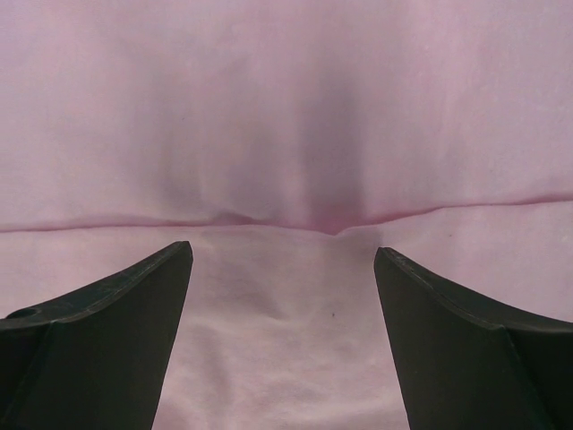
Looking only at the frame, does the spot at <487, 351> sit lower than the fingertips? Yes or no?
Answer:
yes
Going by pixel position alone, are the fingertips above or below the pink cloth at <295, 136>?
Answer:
below
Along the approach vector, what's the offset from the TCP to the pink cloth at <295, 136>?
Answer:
0.049 m
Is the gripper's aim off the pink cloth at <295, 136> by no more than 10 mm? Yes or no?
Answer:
no
